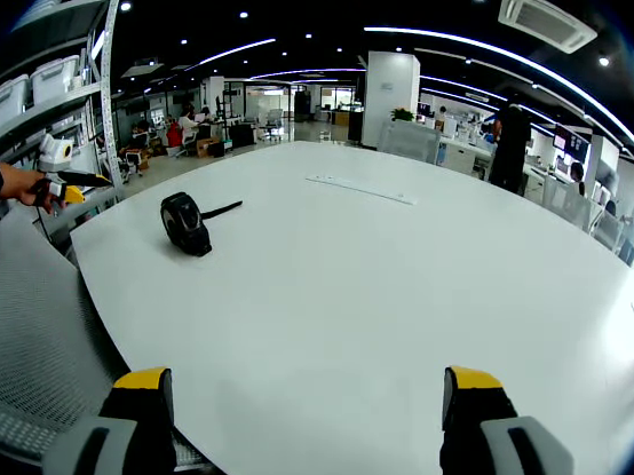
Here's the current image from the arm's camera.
Prompt: Which is farther from the spot the photo was taken from, point column 514, row 206 or point column 164, row 118? Answer in a sentence.
Response: Of point column 514, row 206 and point column 164, row 118, the one sitting further away is point column 164, row 118.

Prompt: What depth does the camera see point column 201, row 142 at? Answer in a sentence.
Response: The picture puts point column 201, row 142 at a depth of 3.91 meters.

Prompt: Along the viewing direction, how far away is point column 280, row 74? Answer in a sentence.
Response: From where the picture was taken, point column 280, row 74 is about 5.46 meters away.

Prompt: Depth reading at point column 125, row 123? Answer in a sentence.
Response: The distance between the lens and point column 125, row 123 is 4.10 meters.

Prompt: What's the depth of point column 255, row 297 in this frame? Answer in a sentence.
Response: The distance from the camera to point column 255, row 297 is 0.27 meters.

Prompt: Point column 286, row 53: more than 2 meters from the lens or not?
Response: yep

Prompt: how far away is point column 201, row 142 from point column 255, row 297
Reply in plain English.
Response: Straight-line distance, point column 255, row 297 to point column 201, row 142: 4.57 meters.

Prompt: Any idea how far point column 125, row 123 is from point column 286, row 53? Answer in a sentence.
Response: The actual distance between point column 125, row 123 and point column 286, row 53 is close to 4.39 meters.

